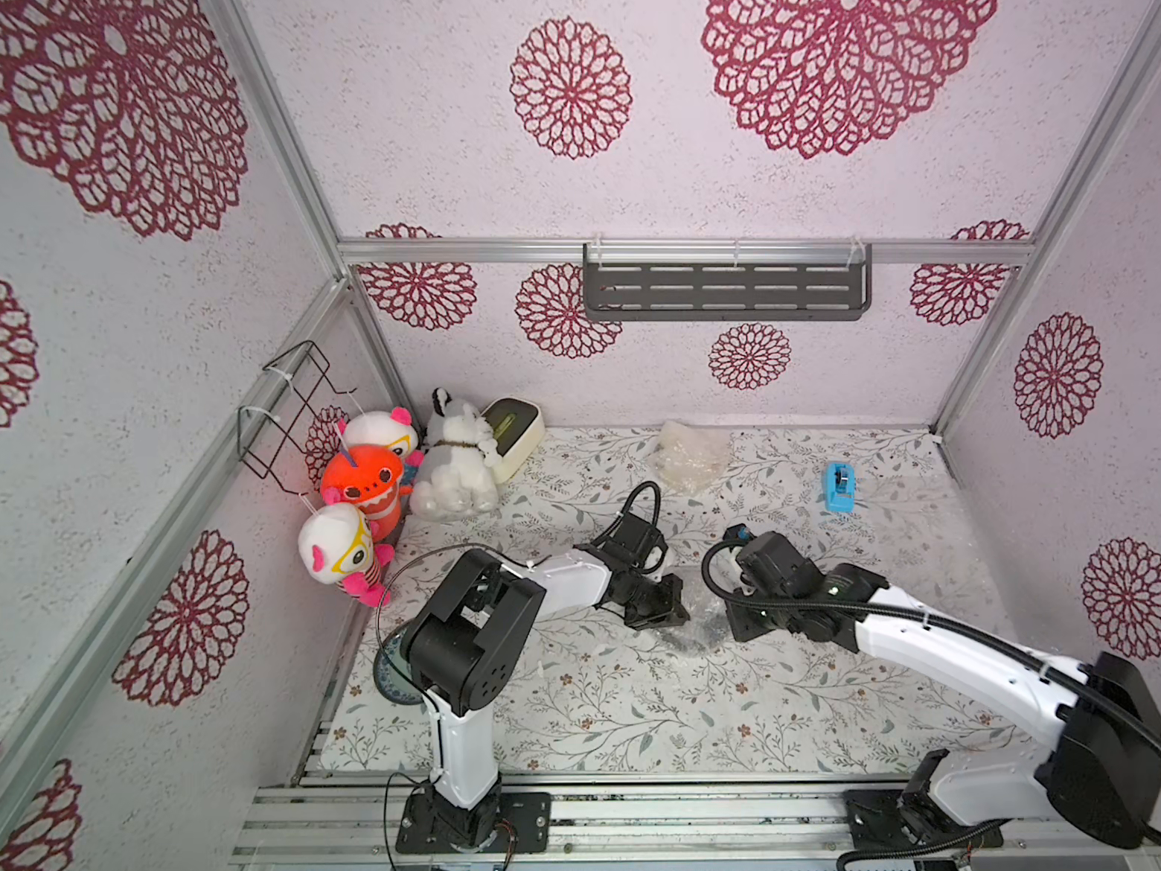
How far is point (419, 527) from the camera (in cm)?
107.7
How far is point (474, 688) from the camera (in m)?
0.492
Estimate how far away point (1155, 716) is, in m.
0.446
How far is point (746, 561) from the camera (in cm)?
64.4
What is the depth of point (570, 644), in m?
0.927
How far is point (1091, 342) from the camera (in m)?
0.864
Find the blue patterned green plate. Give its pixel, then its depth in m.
(397, 675), 0.508 m
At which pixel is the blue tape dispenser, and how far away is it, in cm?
(841, 479), 109.8 cm
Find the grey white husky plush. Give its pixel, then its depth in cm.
(461, 450), 102.5 cm
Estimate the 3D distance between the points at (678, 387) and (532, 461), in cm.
35.4
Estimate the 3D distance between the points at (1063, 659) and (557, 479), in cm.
89.2
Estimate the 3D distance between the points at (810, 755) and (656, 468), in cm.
58.0
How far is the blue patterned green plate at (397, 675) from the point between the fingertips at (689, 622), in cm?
51.7
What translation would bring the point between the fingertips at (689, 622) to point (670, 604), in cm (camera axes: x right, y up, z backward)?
-3.4, 5.0, 9.2
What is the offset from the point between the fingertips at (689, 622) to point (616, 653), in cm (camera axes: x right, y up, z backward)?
-12.2, -4.8, 1.1
